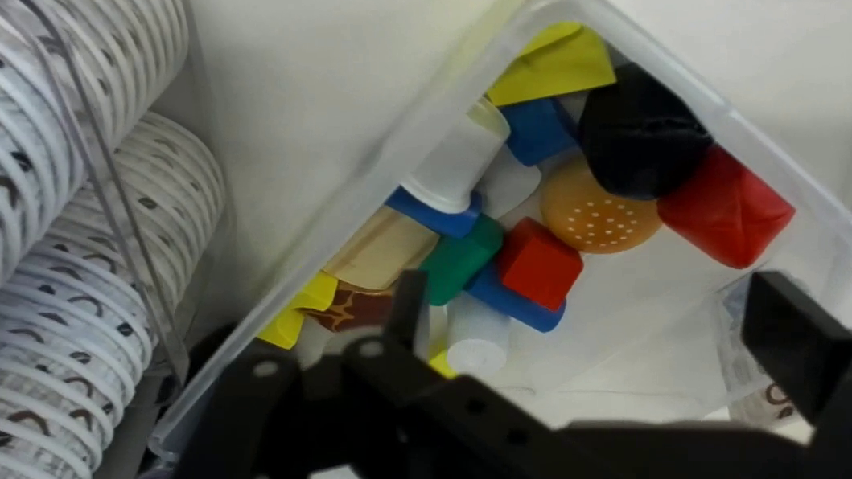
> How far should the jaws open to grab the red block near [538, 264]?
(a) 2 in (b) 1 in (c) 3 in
a
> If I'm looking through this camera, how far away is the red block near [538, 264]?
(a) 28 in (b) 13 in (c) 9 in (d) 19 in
b
